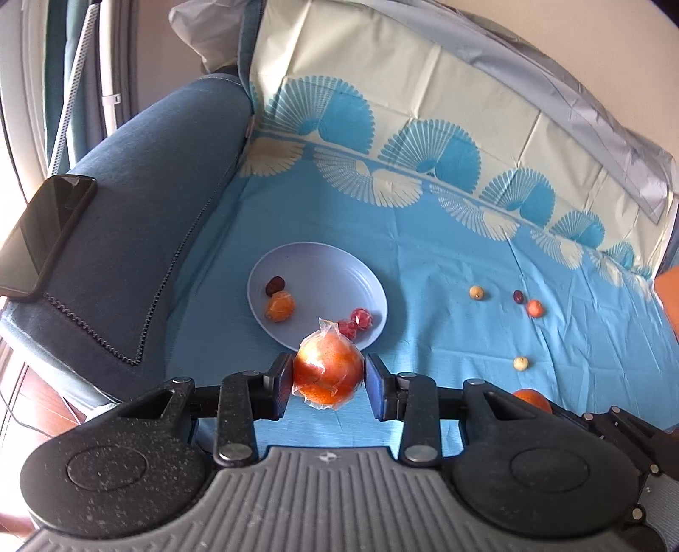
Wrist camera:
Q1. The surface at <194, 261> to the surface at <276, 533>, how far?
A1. 44.3 centimetres or so.

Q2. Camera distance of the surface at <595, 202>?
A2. Depth: 72.8 centimetres.

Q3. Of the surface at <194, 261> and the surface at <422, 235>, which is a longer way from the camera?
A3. It would be the surface at <422, 235>.

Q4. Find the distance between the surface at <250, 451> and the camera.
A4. That's 6.1 centimetres.

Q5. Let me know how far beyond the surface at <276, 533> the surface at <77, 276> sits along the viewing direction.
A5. My estimate is 18.0 centimetres.

